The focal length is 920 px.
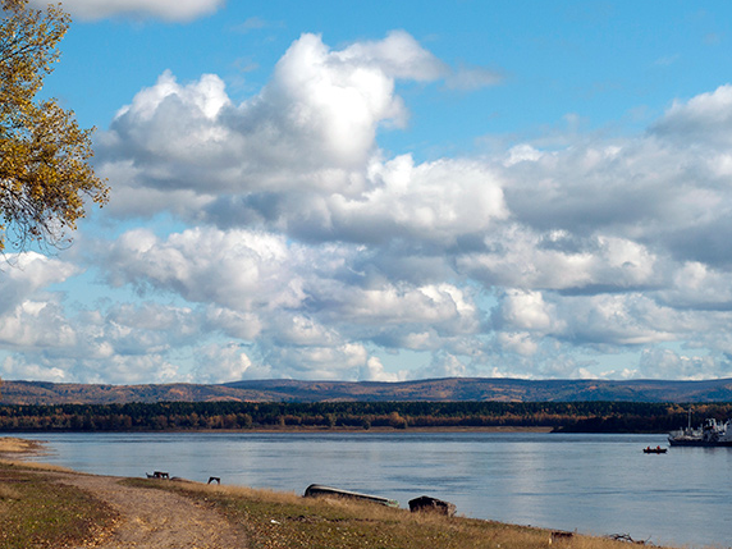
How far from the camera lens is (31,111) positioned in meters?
18.5

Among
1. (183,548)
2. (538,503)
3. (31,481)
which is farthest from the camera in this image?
(538,503)

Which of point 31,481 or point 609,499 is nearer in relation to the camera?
point 31,481

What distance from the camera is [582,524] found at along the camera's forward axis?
2159 inches

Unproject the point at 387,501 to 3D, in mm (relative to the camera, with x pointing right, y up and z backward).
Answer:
(1159, -12337, -50006)

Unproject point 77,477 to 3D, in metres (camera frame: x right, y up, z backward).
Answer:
(-16.23, -11.45, -51.88)

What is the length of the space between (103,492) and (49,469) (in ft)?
67.4

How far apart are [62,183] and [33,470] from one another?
43.6 metres

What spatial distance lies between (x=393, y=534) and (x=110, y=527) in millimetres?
9716

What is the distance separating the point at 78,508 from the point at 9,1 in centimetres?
2121

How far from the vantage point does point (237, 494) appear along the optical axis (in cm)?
4626

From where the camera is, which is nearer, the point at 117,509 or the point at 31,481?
the point at 117,509

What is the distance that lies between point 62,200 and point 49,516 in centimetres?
1616

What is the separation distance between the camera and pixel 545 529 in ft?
148

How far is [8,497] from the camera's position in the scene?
116 ft

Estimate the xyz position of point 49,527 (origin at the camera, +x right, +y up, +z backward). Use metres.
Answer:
(-9.85, -7.88, -28.70)

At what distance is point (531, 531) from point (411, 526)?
291 inches

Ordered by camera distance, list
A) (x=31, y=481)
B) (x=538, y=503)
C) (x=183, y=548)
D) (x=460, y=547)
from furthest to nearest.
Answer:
(x=538, y=503)
(x=31, y=481)
(x=460, y=547)
(x=183, y=548)

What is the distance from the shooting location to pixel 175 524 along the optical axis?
31.9 m

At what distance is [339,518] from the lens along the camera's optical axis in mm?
36717

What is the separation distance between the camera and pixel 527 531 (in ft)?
132

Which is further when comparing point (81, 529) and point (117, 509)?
point (117, 509)

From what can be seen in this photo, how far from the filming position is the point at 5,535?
26.1m
